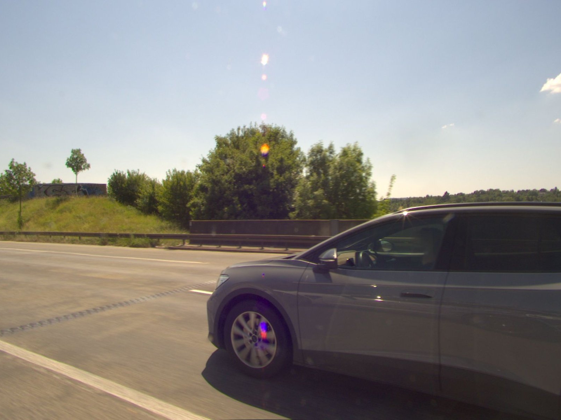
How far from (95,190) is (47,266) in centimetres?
4053

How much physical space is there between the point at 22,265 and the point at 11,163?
29670mm

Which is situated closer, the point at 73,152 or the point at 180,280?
the point at 180,280

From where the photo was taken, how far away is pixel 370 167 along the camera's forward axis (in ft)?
71.1

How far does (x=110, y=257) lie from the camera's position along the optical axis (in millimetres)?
14157

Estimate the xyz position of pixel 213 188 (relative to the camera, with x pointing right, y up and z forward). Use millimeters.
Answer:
(-4547, 1429, 23118)

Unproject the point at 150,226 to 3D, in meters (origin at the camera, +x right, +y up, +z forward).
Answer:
(-11.33, -1.36, 29.28)

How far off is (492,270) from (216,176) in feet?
66.2

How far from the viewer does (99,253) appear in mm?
15829

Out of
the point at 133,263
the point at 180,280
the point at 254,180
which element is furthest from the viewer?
the point at 254,180

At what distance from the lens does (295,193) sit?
67.3ft

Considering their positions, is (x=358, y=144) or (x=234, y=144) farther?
(x=234, y=144)

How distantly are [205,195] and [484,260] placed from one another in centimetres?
2149

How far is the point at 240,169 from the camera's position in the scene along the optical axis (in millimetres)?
21982

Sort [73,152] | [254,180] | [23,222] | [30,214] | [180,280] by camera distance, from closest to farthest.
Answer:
[180,280], [254,180], [23,222], [30,214], [73,152]

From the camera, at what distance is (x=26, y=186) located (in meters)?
34.1

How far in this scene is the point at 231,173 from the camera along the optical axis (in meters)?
21.8

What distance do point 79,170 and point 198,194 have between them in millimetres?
26563

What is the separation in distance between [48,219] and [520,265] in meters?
40.6

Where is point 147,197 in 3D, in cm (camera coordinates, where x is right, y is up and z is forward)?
(-1539, 134, 3891)

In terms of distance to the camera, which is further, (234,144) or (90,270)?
(234,144)

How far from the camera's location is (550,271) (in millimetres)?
2275

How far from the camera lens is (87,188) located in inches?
1830
